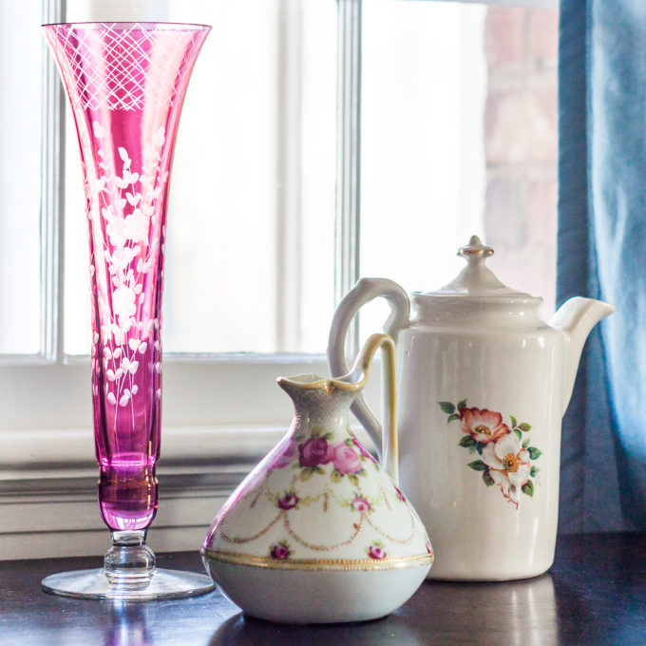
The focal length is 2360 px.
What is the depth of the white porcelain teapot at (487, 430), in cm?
132.9
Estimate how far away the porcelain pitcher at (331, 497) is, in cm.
123.4
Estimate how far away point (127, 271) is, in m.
1.302
